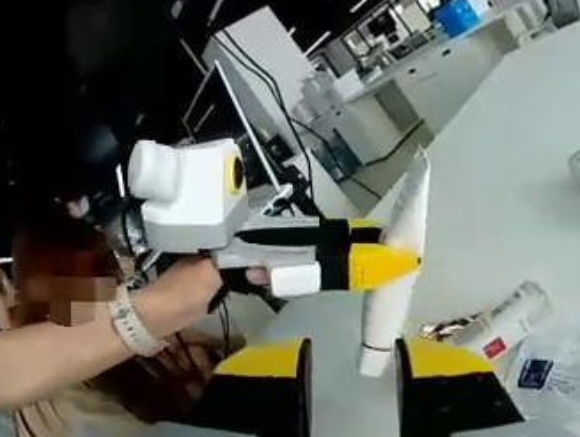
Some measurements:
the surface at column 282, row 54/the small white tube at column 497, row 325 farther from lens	The surface at column 282, row 54.
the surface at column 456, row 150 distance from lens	614 millimeters.
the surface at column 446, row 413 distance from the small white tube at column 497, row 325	186 millimeters.
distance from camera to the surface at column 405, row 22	4679 millimeters.
